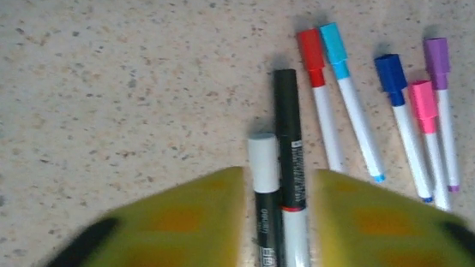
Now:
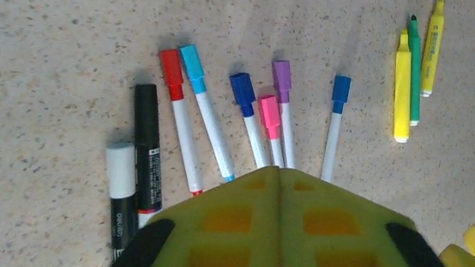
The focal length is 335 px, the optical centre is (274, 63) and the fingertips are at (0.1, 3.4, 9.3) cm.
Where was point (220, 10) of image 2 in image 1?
out of view
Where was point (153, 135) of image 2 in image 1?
[295, 126]
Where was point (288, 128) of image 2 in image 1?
[447, 121]
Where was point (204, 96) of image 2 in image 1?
[347, 82]
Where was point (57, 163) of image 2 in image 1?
[202, 151]
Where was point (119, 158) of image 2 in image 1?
[261, 150]
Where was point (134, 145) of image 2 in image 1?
[275, 136]
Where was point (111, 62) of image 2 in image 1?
[249, 47]
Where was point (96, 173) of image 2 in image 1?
[239, 164]
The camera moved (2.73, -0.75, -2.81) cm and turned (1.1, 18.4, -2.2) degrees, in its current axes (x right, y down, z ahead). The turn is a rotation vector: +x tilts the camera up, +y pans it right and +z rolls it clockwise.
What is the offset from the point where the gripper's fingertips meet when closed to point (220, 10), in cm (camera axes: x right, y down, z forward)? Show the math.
In image 1: out of view, so can't triangulate
Depth ≈ 25.5 cm
Right of the camera = (x − centre x) × depth / focal length = (220 − 274) × 25.5 / 335 = -4.1 cm
Down from the camera = (y − centre y) × depth / focal length = (10 − 63) × 25.5 / 335 = -4.0 cm
Offset = (right, down, depth) − fingertips = (-4.1, -4.0, 25.5) − (0.1, 3.4, 9.3) = (-4.2, -7.4, 16.2) cm
Is that point where the fingertips would close? no
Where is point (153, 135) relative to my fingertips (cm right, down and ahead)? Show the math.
In image 1: (295, 126)
Lens distortion: small
Without the rotation = (295, 126) rotated by (-1.1, -18.4, 2.2) degrees = (183, 134)
Parallax in x = 183 − 153 = 30 px
Pixels from centre = 183 − 274 = -91 px
Depth = (focal length × move right − pixels from centre × move ahead) / parallax = (335 × 2.73 − (-91) × (-2.81)) / 30 = (914.55 − 255.71) / 30 = 658.84 / 30 = 22.0 cm
Right of the camera = (x − centre x) × depth / focal length = (153 − 274) × 22.0 / 335 = -7.9 cm
Down from the camera = (y − centre y) × depth / focal length = (135 − 63) × 22.0 / 335 = 4.7 cm
Offset = (right, down, depth) − fingertips = (-7.9, 4.7, 22.0) − (0.1, 3.4, 9.3) = (-8.0, 1.3, 12.7) cm
Is that point where the fingertips would close? no
